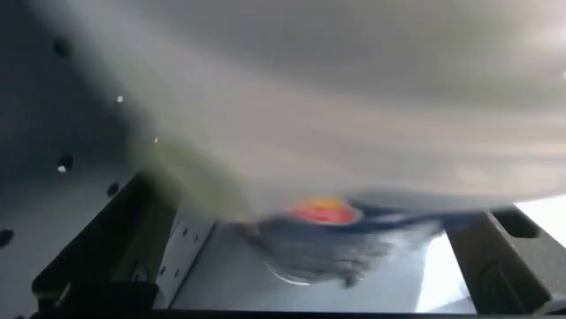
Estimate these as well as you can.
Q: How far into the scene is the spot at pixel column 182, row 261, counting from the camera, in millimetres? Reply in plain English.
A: Looks like 181 millimeters.
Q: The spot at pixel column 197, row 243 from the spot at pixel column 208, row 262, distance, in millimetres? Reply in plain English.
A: I'd say 15 millimeters.
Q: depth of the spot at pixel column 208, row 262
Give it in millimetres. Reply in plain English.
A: Looks like 191 millimeters.
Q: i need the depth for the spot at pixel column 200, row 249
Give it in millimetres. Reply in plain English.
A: 194 millimeters or so.
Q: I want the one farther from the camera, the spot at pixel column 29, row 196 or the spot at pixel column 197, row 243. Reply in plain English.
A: The spot at pixel column 197, row 243 is more distant.
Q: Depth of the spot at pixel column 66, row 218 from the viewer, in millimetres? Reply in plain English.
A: I'd estimate 93 millimeters.
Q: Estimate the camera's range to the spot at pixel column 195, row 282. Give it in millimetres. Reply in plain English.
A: The camera is 186 millimeters from the spot at pixel column 195, row 282.
